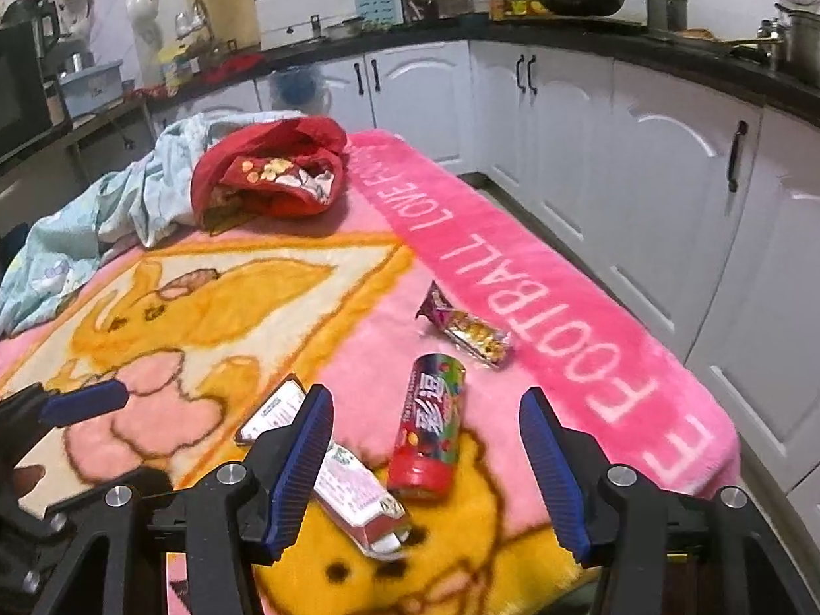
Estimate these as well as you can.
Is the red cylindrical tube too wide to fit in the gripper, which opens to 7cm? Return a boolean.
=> false
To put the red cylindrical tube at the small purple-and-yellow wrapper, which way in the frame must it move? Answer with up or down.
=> up
